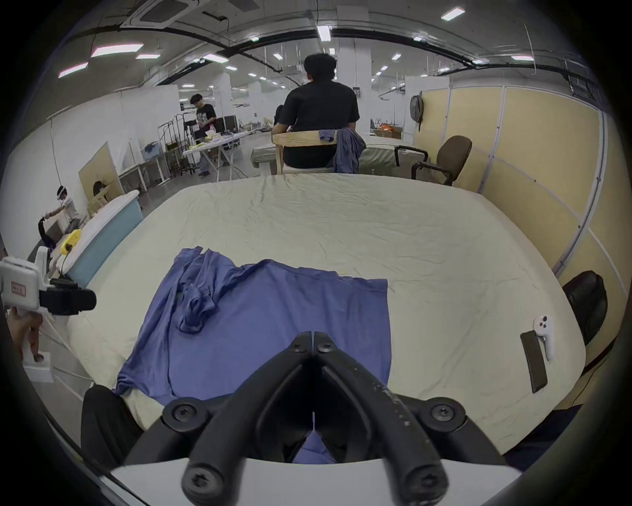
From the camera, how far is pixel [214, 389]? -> About 227 millimeters
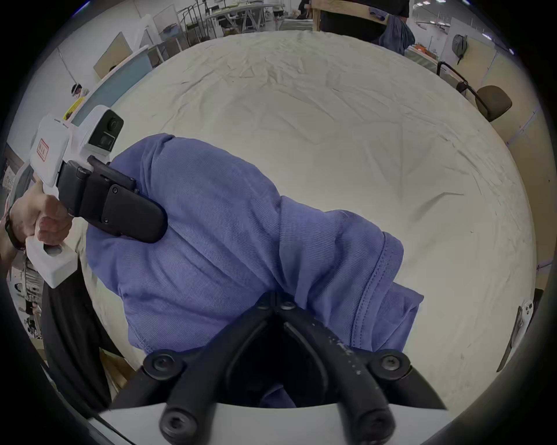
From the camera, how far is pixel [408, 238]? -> About 109 millimeters
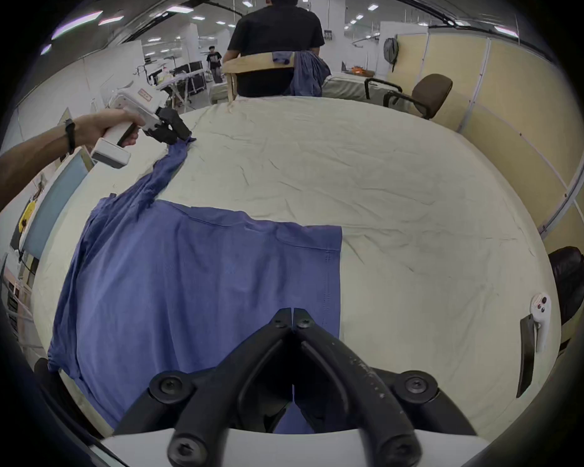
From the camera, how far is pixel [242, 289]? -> About 162 millimeters
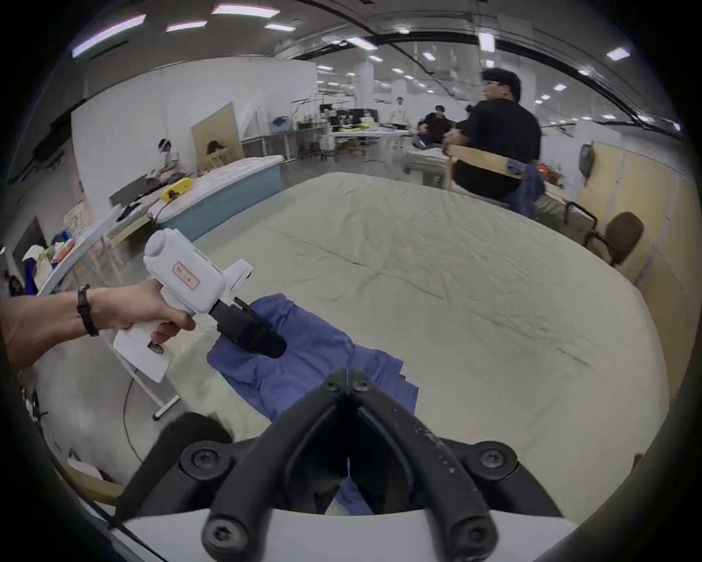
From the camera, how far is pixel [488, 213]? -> About 692 millimeters
